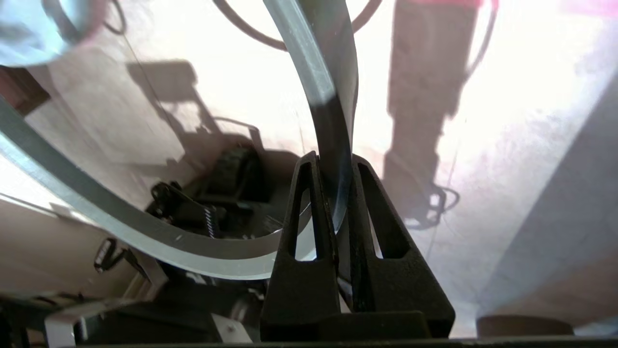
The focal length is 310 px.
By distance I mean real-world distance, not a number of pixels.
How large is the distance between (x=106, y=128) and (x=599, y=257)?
1194 millimetres

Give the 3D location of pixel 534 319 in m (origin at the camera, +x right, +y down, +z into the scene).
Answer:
(0.684, 0.447, 0.940)

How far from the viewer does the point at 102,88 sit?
2.211 feet

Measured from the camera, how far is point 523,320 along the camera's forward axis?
3.135ft

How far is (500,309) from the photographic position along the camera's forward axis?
946 mm

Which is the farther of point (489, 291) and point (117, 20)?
point (489, 291)

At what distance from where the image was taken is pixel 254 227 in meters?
0.526

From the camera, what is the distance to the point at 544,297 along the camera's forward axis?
33.23 inches

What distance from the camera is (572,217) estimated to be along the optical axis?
0.625 metres

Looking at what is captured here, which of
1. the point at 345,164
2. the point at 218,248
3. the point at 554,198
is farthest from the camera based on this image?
the point at 554,198

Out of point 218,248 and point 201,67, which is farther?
point 201,67

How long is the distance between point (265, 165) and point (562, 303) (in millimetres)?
885

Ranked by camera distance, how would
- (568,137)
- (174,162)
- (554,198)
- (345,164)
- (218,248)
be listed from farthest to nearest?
(174,162), (554,198), (568,137), (218,248), (345,164)

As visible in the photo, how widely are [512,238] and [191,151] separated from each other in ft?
2.550

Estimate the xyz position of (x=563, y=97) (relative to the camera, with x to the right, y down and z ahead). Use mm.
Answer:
(382, -115, 465)

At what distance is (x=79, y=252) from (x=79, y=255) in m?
0.014

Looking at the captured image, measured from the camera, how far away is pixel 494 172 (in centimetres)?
59.2

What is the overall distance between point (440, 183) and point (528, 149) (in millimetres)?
166

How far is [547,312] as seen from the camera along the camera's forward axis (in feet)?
2.934

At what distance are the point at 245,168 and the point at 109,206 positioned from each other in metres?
0.422

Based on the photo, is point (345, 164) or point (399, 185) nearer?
point (345, 164)

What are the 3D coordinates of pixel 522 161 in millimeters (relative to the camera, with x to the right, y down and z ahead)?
(384, -23, 559)

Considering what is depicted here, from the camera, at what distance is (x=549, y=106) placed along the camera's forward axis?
478mm
